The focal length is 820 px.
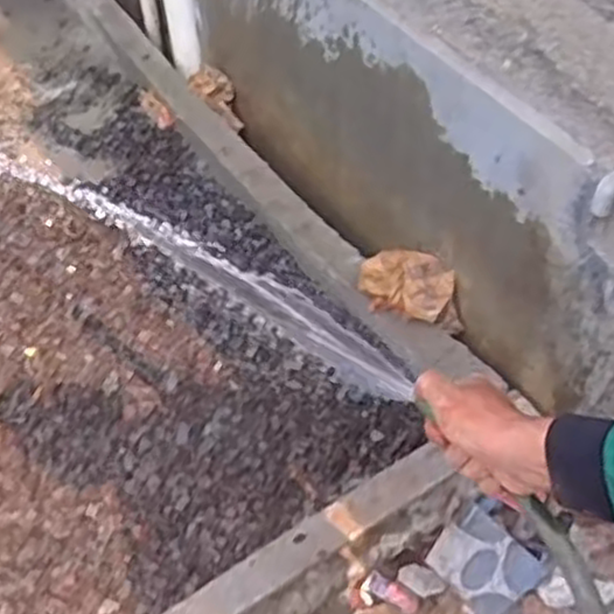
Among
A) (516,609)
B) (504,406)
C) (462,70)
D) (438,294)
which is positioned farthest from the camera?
(438,294)

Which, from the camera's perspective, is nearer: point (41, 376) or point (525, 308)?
point (525, 308)

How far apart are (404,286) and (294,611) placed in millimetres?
616

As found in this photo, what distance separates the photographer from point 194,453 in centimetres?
151.9

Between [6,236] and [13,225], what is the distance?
0.124 ft

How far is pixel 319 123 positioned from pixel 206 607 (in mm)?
988

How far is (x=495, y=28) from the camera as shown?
47.55 inches

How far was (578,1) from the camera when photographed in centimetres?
104.2

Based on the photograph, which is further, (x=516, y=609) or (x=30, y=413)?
(x=30, y=413)

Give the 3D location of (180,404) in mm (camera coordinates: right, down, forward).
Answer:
(-241, 184, 1581)

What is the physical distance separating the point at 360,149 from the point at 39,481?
87.3 centimetres

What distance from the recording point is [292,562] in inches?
52.61

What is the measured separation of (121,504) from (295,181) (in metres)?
0.845

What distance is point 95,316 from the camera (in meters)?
1.771

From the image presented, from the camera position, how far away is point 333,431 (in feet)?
5.078

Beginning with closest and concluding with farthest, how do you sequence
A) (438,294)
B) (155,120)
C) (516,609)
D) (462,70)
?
(462,70) < (516,609) < (438,294) < (155,120)

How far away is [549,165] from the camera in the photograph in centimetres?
119.6

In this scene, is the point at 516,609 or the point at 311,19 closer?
the point at 516,609

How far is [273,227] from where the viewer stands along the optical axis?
6.249ft

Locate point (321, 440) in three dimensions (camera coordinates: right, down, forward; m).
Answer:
(0.027, 0.246, 1.535)

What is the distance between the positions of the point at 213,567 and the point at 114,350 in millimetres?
520

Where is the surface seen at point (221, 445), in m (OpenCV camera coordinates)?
(-0.157, 0.251, 1.521)

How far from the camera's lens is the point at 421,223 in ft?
5.185
